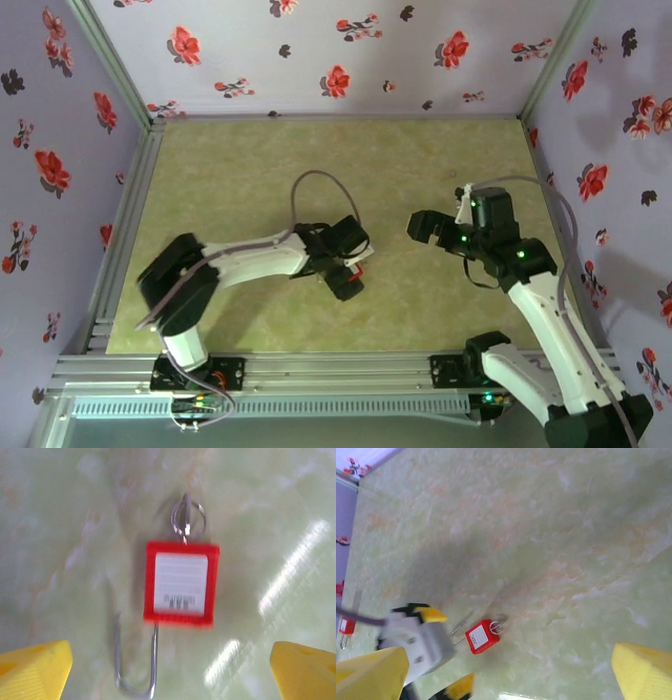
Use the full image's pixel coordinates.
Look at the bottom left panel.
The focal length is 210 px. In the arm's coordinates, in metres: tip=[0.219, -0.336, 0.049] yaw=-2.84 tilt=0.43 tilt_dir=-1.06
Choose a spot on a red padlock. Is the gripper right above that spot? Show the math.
Red padlock: at (181, 583)
Where the gripper would land: (173, 625)
Error right in the picture ≈ 0.003 m
Error up in the picture ≈ 0.023 m
Picture right, in the arm's axes = (cos(yaw), sin(yaw)) = (cos(-2.84), sin(-2.84)) = (-0.955, -0.297)
Picture up, in the arm's axes = (-sin(yaw), cos(yaw)) = (0.297, -0.955)
Move = error right × picture right + error up × picture up = 0.003 × (-0.955, -0.297) + 0.023 × (0.297, -0.955) = (0.004, -0.023) m
New position = tip + move = (0.219, -0.336) + (0.004, -0.023) = (0.223, -0.359) m
Distance to move = √(0.004² + (-0.023)²) = 0.023 m
Lined up (within 0.02 m)? 0.023 ≥ 0.02, so no
